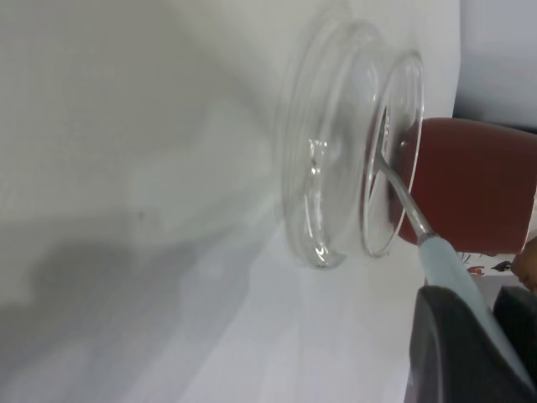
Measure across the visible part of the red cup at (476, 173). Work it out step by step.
Actual size ~ 8.4 cm
Edges: (464, 251), (485, 124)
Size in pixels = sqrt((485 - 464)**2 + (251 - 124)**2) = 129 px
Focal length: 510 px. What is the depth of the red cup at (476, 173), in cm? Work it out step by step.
Depth = focal length * actual size / size in pixels = 510 * 8.4 / 129 = 33.2 cm
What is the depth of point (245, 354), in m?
0.17
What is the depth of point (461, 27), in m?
0.79
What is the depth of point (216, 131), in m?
0.13
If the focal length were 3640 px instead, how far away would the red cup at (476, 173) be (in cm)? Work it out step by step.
Depth = focal length * actual size / size in pixels = 3640 * 8.4 / 129 = 237.0 cm
